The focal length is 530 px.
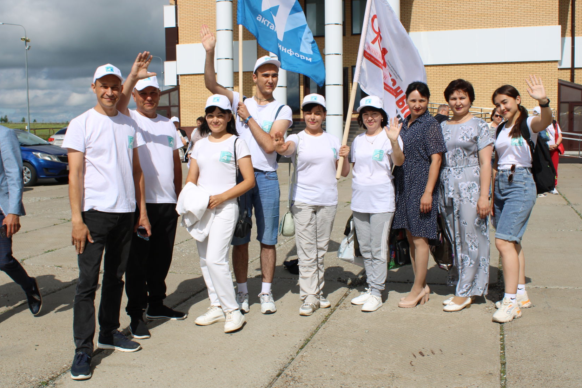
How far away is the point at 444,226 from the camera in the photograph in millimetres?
4623

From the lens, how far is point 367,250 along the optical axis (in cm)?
459

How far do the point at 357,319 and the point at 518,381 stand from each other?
4.64 feet

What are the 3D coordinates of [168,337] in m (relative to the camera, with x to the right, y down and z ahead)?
(-0.94, 1.09, 4.03)

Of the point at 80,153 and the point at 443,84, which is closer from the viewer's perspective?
the point at 80,153

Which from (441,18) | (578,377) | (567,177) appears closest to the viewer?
(578,377)

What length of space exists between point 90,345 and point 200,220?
1168mm

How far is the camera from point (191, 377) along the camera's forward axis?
3.32m

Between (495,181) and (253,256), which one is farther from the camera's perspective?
(253,256)

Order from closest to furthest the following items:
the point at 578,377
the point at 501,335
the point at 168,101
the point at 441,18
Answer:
the point at 578,377, the point at 501,335, the point at 441,18, the point at 168,101

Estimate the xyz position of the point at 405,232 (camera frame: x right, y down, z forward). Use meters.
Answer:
(1.02, 0.35, 4.69)

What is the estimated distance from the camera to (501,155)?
14.4 feet

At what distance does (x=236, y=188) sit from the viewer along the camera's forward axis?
4.04 metres

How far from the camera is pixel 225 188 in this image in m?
4.08

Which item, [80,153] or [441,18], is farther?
[441,18]

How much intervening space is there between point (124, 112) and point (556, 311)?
3.84 m

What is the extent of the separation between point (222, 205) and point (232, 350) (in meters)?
1.09

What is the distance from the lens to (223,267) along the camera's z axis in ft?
13.5

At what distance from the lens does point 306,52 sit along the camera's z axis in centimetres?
559

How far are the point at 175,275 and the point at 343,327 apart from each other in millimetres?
2379

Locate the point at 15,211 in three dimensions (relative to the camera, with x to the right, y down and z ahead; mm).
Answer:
(-2234, 139, 4243)

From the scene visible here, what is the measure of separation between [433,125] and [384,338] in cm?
177

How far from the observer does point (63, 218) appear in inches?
372
